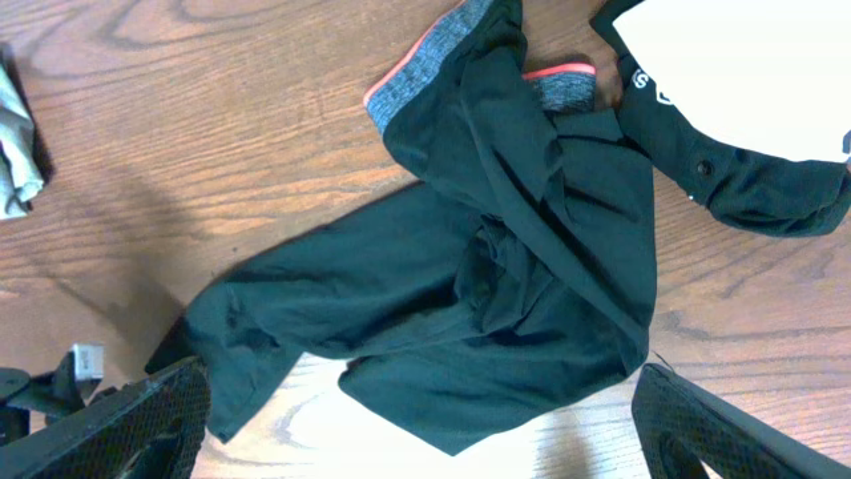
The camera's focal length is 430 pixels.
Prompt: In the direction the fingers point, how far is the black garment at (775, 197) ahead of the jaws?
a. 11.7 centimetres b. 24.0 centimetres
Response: b

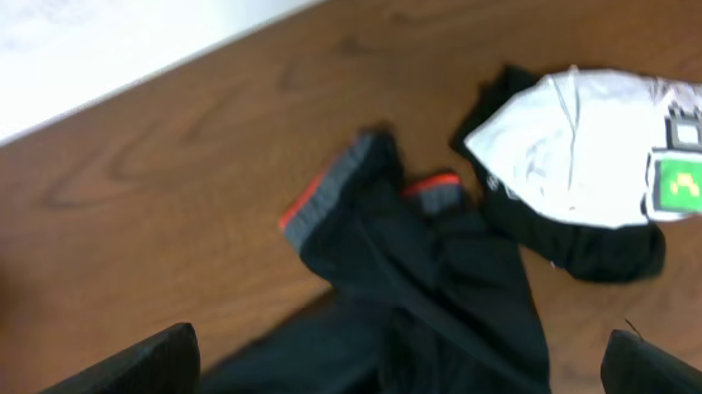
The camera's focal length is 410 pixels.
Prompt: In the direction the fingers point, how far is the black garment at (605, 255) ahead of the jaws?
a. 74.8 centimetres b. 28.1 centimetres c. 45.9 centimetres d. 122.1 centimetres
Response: b

